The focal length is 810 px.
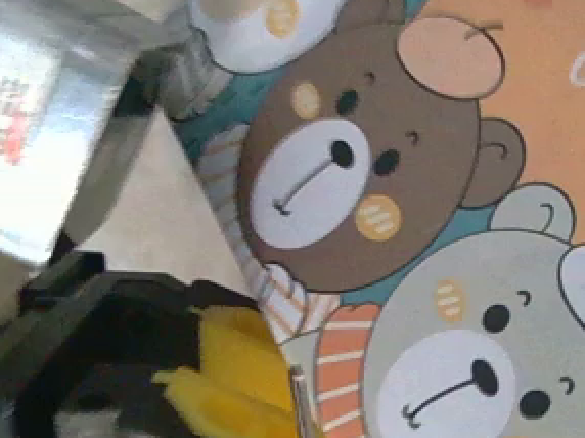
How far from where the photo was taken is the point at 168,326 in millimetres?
176

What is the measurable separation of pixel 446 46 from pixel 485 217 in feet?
0.103

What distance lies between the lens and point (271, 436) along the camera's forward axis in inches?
5.48

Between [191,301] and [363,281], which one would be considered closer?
[363,281]

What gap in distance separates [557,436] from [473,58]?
0.201 ft

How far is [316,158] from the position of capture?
0.148 m

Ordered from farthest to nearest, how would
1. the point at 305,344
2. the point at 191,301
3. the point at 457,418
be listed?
the point at 191,301 → the point at 305,344 → the point at 457,418

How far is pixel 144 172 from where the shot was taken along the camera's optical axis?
291mm

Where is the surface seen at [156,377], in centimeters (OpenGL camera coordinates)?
(-2.4, -2.9, -14.4)

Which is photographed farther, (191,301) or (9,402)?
(191,301)

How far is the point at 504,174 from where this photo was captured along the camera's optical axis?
12.2 centimetres

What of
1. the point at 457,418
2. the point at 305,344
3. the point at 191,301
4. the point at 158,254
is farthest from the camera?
the point at 158,254

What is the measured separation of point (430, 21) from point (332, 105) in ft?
0.075

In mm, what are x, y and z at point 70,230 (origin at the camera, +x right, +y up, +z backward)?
(-40, -2, -147)

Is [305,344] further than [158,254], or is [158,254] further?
[158,254]

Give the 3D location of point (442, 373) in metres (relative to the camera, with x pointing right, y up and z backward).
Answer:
(0.023, -0.023, -0.120)

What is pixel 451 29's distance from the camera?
0.445ft

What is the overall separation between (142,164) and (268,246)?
0.497ft

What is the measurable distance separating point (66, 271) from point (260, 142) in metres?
0.063

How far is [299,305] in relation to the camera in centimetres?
14.3

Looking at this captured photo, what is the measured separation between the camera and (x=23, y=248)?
127mm

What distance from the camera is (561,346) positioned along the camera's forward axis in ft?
0.359

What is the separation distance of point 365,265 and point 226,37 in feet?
0.212
